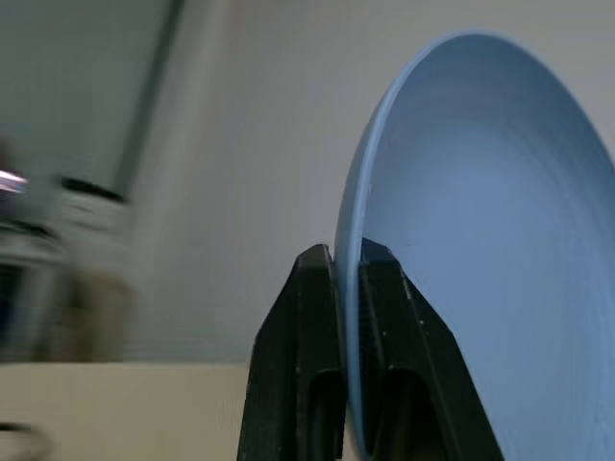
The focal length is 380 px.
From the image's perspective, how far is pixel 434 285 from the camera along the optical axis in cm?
13.2

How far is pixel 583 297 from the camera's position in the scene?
171mm

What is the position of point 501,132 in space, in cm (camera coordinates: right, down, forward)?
(8.1, -4.0, 15.4)

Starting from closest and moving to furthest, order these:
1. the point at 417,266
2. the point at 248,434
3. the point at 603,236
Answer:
the point at 248,434, the point at 417,266, the point at 603,236

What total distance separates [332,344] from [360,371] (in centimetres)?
1.0

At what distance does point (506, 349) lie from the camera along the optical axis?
0.475ft

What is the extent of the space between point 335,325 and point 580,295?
0.162m

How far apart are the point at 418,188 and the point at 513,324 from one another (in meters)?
0.071

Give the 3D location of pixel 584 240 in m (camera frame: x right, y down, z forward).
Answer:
(0.133, 0.005, 0.175)

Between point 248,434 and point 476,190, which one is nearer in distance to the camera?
point 248,434

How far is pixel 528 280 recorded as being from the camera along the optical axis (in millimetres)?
156

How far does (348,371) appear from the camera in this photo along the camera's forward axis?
69 millimetres

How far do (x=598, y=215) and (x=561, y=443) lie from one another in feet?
0.334

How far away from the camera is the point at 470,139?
0.144 m

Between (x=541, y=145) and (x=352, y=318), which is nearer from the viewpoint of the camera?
(x=352, y=318)

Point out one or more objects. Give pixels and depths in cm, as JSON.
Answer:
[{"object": "blue plate", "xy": [480, 250], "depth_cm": 14.3}]

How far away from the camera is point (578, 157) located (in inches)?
6.74

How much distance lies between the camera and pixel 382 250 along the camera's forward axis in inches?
3.10
